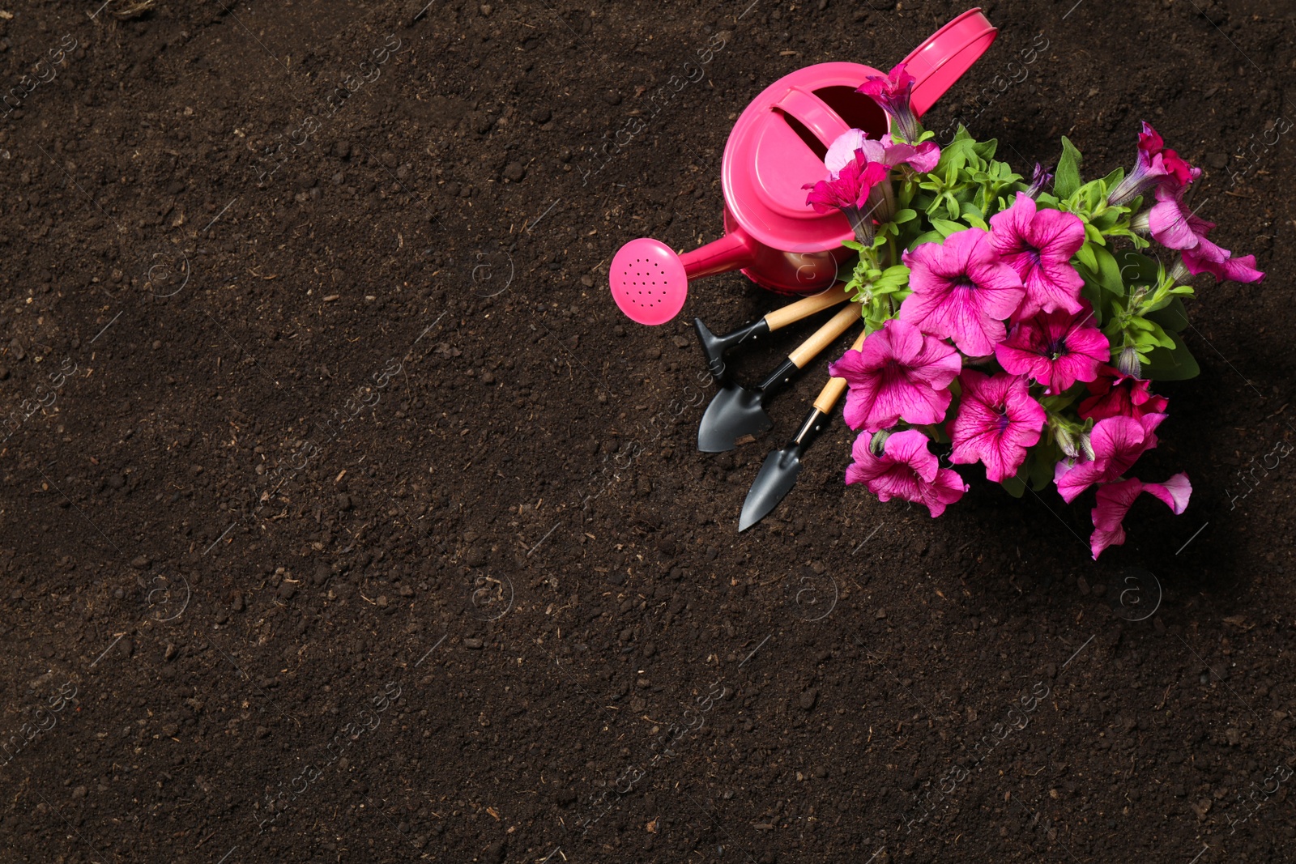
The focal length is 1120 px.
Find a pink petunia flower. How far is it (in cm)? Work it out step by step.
Pixel: (897, 377)
Opposite edges: (846, 395), (958, 356)
Span in pixels = √((958 - 846)² + (395 - 356)²) = 119 px
Actual span ≈ 6.5 cm
Depth = focal length × actual span / span in pixels = 1120 × 6.5 / 119 = 61.2 cm
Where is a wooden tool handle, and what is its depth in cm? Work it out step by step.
Pixel: (807, 307)
Opposite edges: (766, 324), (846, 291)
Span in pixels = √((846 - 766)² + (324 - 291)²) = 87 px
Actual span ≈ 6.3 cm
Depth = focal length × actual span / span in pixels = 1120 × 6.3 / 87 = 81.1 cm
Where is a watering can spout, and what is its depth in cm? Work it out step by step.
Pixel: (671, 274)
Opposite edges: (612, 294), (755, 244)
Span in pixels = √((755 - 612)² + (294 - 244)²) = 151 px
Actual span ≈ 10.1 cm
Depth = focal length × actual span / span in pixels = 1120 × 10.1 / 151 = 74.9 cm
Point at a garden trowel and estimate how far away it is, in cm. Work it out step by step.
Pixel: (790, 457)
Opposite edges: (740, 530), (862, 333)
Span in pixels = √((862 - 740)² + (530 - 333)²) = 232 px
Actual span ≈ 17.3 cm
Depth = focal length × actual span / span in pixels = 1120 × 17.3 / 232 = 83.5 cm
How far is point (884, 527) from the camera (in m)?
0.843
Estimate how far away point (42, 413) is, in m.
0.892
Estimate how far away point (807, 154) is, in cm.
75.4
